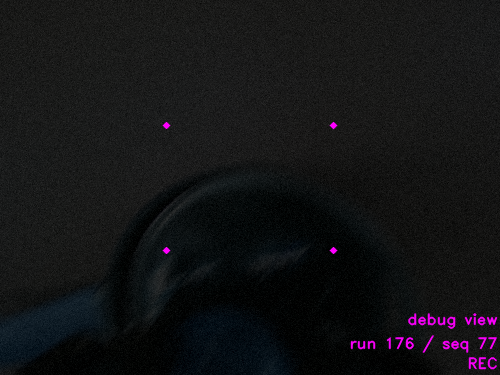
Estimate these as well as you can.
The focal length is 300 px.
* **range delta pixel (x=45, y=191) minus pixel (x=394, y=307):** 0.05m
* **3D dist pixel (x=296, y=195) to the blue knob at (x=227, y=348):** 0.09m
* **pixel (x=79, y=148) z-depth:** 0.25m
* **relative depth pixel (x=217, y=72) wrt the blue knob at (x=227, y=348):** 0.12m
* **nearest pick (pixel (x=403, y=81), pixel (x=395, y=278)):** pixel (x=395, y=278)
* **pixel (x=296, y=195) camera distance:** 0.18m
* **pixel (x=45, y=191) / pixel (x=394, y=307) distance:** 0.29m
